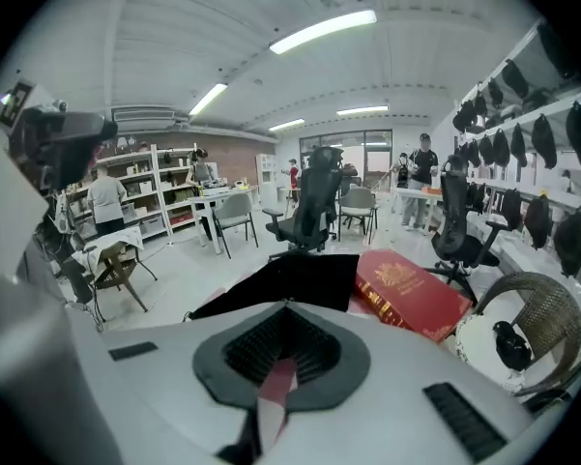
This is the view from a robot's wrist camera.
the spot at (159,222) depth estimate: 2.5 m.
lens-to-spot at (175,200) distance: 2.9 m.
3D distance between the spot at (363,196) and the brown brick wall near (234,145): 4.6 m.
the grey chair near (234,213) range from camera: 1.6 m.
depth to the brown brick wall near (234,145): 4.3 m.
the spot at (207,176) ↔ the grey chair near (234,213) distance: 1.1 m.
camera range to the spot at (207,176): 2.1 m.
